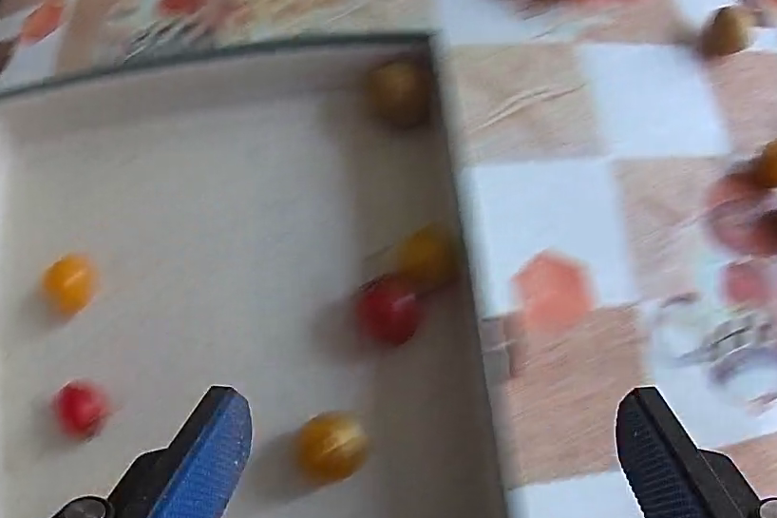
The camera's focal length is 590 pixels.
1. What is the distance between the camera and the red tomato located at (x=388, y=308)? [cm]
Roughly 19.4 cm.
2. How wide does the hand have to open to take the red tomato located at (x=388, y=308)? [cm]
Roughly 2.1 cm.
